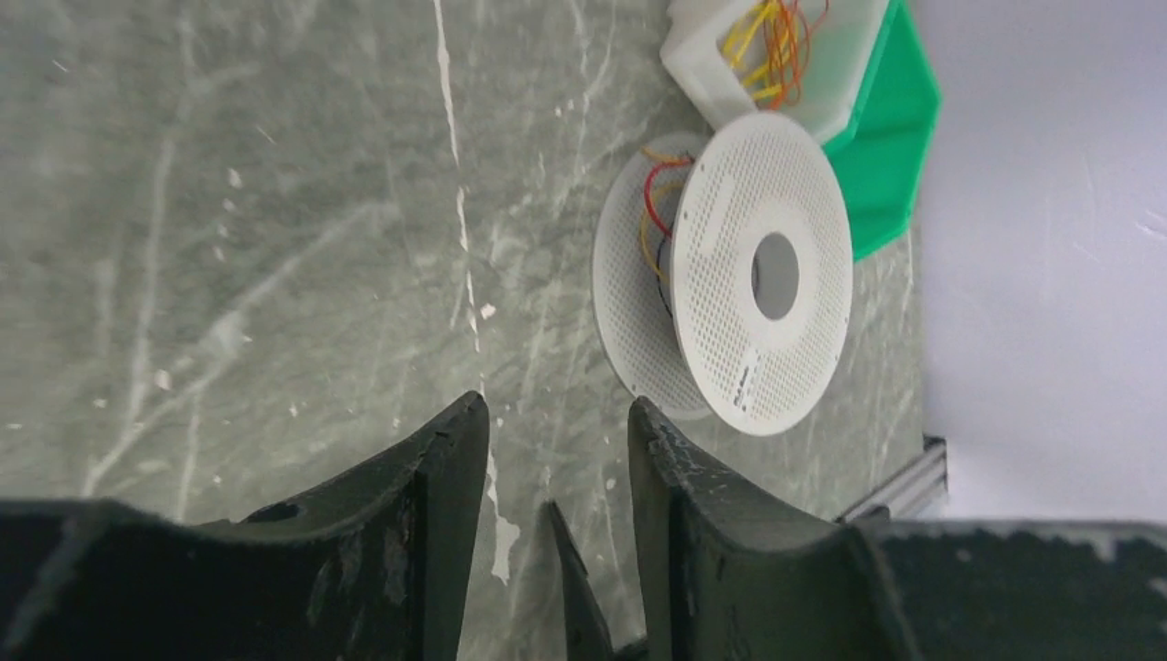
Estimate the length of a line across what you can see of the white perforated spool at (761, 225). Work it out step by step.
Physical size ≈ 19.3 cm
Edges: (761, 113), (761, 434)
Size in the image = 434 - 113 = 321 px
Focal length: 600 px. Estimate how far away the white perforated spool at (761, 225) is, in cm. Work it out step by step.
Depth = focal length * physical size / size in the image = 600 * 19.3 / 321 = 36.1 cm
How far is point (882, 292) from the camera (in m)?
0.626
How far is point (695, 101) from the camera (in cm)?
36.9
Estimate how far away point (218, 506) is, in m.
0.237
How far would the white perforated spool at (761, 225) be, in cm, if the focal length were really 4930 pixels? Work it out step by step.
Depth = focal length * physical size / size in the image = 4930 * 19.3 / 321 = 296.4 cm
